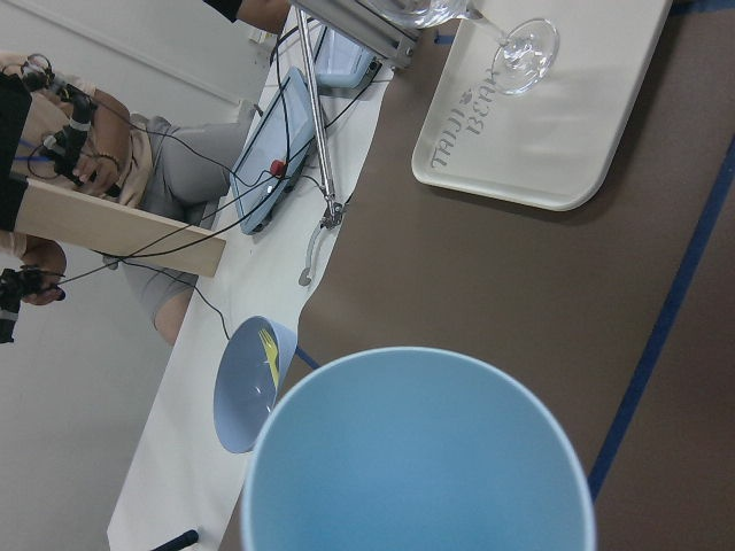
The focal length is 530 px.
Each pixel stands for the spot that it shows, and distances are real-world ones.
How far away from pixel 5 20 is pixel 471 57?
6.679 feet

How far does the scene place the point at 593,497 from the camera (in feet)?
1.140

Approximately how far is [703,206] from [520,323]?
149mm

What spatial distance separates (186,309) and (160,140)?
1.558 ft

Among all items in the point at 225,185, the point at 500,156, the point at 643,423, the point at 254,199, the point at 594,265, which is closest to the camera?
the point at 643,423

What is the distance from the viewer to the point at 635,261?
1.189 feet

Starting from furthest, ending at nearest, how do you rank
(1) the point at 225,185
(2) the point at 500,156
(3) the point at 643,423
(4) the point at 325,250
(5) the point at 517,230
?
(1) the point at 225,185 → (4) the point at 325,250 → (2) the point at 500,156 → (5) the point at 517,230 → (3) the point at 643,423

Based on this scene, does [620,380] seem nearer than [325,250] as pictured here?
Yes

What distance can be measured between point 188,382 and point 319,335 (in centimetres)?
64.5

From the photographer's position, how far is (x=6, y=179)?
37.14 inches

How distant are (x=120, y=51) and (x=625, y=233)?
2.232 m

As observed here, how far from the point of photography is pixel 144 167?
1407mm

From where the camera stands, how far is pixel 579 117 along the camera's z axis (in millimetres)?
420

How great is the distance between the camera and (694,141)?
1.148 ft

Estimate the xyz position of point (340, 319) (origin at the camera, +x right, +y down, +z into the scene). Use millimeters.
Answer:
(-31, 47, 608)

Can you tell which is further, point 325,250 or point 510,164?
point 325,250

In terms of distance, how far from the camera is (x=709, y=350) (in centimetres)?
31.6

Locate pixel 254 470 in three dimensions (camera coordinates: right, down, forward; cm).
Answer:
(-3.6, 6.1, 16.9)

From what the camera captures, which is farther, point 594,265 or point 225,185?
point 225,185

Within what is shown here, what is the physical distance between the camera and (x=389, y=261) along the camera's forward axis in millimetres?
566

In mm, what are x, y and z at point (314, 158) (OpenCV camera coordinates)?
(-96, -212, 947)

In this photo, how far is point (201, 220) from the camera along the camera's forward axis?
141.6 cm

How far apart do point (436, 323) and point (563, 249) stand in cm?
13.6
